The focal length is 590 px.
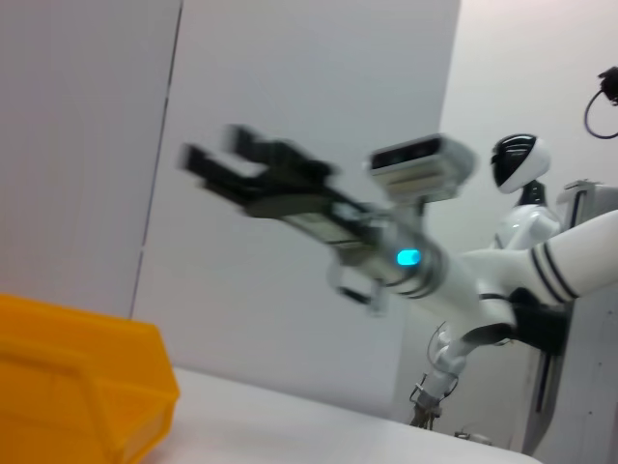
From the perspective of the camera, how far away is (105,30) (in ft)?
2.672

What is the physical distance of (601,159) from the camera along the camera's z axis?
2.401 meters

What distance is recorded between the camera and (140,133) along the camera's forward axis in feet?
2.710

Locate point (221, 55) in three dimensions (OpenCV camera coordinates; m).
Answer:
(-0.119, -0.261, 0.864)

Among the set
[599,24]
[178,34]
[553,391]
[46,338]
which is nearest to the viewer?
[46,338]

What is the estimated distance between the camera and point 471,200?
96.89 inches

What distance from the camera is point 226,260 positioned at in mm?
862

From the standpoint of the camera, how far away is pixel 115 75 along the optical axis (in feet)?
2.653

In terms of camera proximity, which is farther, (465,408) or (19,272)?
(465,408)

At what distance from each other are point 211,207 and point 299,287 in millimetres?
175

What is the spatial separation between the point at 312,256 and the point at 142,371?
34.2 cm

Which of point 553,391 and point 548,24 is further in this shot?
point 548,24

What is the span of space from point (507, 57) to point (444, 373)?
1.327 metres

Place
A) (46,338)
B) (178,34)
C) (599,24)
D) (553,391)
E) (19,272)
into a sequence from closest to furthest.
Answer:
1. (46,338)
2. (19,272)
3. (178,34)
4. (553,391)
5. (599,24)

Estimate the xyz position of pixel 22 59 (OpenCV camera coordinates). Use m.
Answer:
(-0.391, -0.244, 0.829)

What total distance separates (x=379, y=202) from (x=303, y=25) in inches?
10.85

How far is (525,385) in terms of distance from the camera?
205.3cm

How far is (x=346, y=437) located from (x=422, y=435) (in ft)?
0.379

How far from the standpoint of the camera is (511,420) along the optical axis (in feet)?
7.818

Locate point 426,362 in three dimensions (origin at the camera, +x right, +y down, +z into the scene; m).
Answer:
(0.508, 0.527, 2.434)

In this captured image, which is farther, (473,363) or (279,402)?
(473,363)

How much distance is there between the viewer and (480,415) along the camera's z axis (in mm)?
2417

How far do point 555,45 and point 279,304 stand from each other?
2.064 metres
